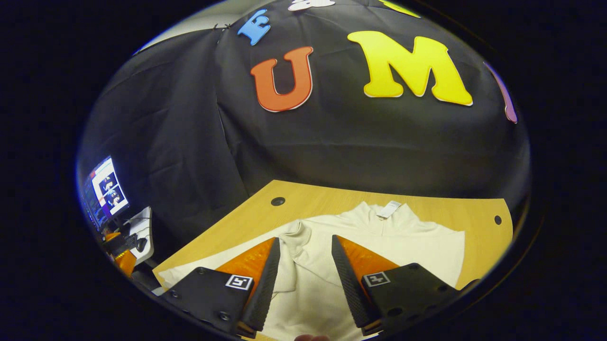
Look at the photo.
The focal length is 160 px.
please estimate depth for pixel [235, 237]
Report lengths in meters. ~0.400 meters
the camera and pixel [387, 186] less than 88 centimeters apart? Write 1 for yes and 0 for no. 1
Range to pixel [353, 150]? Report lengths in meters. ~0.488 meters
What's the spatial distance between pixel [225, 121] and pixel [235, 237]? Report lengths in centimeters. ~66.9 centimeters
